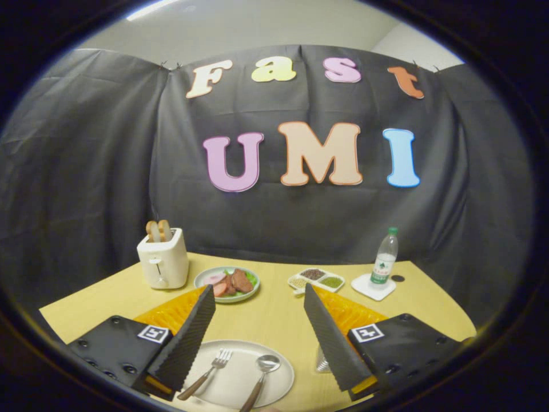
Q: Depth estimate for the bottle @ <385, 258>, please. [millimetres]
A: Roughly 472 millimetres
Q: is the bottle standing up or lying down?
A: it's standing upright.
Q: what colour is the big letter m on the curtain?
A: peachy orange
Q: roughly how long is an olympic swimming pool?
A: 50 metres
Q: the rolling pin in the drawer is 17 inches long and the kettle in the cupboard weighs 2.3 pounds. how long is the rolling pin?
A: the rolling pin is 17 inches long.
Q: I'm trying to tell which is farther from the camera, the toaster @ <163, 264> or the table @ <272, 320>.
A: The toaster
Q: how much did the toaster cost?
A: can't tell from the photo
